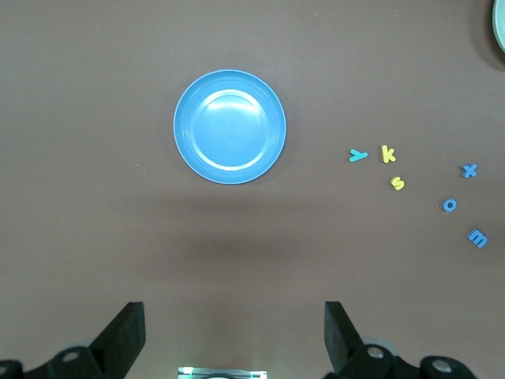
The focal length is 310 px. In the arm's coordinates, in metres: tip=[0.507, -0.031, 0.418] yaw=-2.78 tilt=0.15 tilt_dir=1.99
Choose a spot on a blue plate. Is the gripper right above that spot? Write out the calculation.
Blue plate: pixel (229, 118)
Going straight down, the gripper lands at: (247, 173)
Error right in the picture ≈ -0.030 m
Error up in the picture ≈ 0.100 m
Picture right, in the arm's axes = (cos(yaw), sin(yaw)) = (cos(-2.78), sin(-2.78)) = (-0.935, -0.354)
Picture up, in the arm's axes = (-sin(yaw), cos(yaw)) = (0.354, -0.935)
Move = error right × picture right + error up × picture up = -0.030 × (-0.935, -0.354) + 0.100 × (0.354, -0.935) = (0.063, -0.083) m
Goal = tip + move = (0.507, -0.031) + (0.063, -0.083) = (0.570, -0.114) m
Distance to move = √(0.063² + (-0.083)²) = 0.104 m
Lined up (within 0.02 m)? 0.104 ≥ 0.02, so no
